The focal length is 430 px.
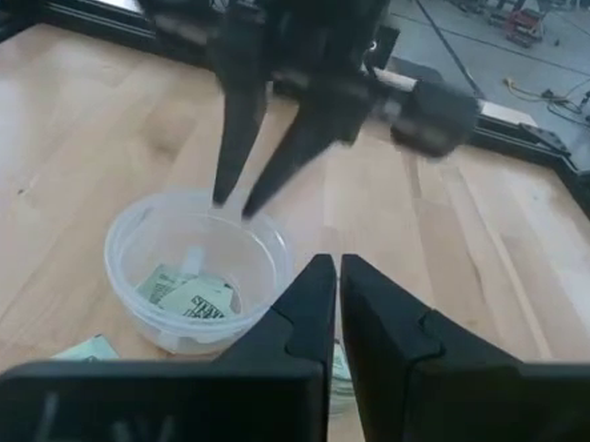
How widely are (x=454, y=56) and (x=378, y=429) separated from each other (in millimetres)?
3890

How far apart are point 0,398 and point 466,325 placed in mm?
345

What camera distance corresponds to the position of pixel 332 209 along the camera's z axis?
1.309ft

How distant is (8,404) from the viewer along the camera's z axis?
37 mm

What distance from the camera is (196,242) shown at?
0.296 metres

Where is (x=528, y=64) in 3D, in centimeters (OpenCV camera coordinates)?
(207.1, -139.1, 380.4)

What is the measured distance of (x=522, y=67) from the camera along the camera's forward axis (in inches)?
148.71

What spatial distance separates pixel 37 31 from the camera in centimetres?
49.9

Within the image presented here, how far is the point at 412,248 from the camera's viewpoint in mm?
389

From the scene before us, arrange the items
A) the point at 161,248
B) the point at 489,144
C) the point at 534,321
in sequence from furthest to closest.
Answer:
the point at 489,144
the point at 534,321
the point at 161,248

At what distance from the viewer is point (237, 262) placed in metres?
0.297

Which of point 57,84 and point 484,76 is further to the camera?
point 484,76

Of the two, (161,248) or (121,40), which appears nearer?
(161,248)

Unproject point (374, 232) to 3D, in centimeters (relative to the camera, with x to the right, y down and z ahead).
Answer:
(7.2, 1.0, 39.2)

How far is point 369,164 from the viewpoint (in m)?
0.480

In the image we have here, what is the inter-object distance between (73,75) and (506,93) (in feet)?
11.184

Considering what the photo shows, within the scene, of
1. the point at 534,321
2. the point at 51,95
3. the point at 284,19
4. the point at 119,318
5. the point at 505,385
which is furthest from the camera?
the point at 51,95

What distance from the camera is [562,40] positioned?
4035mm

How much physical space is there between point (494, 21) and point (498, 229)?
4.449 m

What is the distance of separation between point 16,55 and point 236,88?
37.4cm

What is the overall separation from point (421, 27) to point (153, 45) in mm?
3893

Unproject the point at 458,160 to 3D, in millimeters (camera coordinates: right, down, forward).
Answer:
(207, -77, 545)

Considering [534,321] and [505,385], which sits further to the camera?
[534,321]
